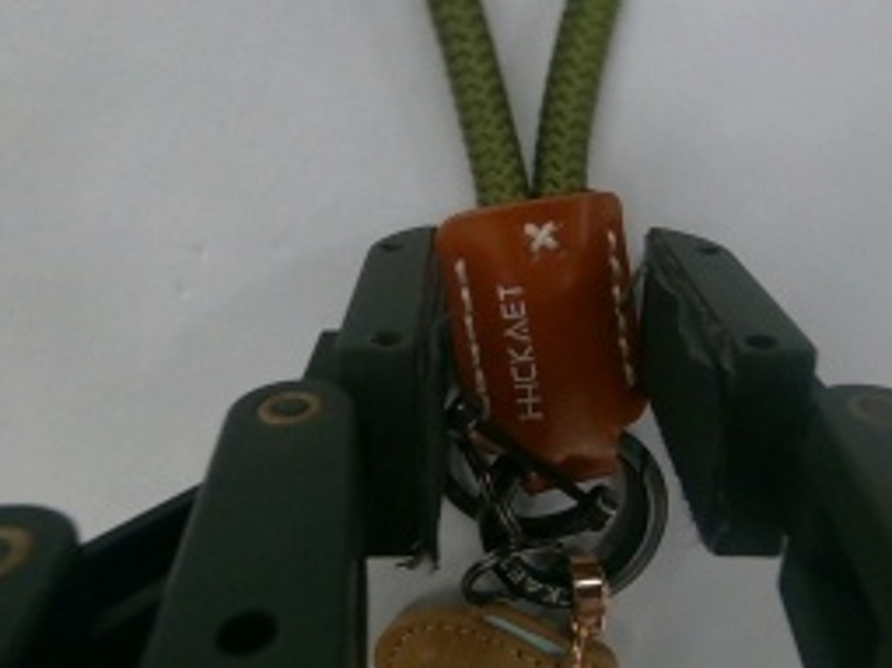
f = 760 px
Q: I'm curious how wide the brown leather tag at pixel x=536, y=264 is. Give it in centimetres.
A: 2.2 cm
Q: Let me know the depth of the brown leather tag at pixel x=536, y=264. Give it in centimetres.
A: 8.9 cm
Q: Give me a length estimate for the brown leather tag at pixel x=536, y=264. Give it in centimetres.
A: 3.3 cm
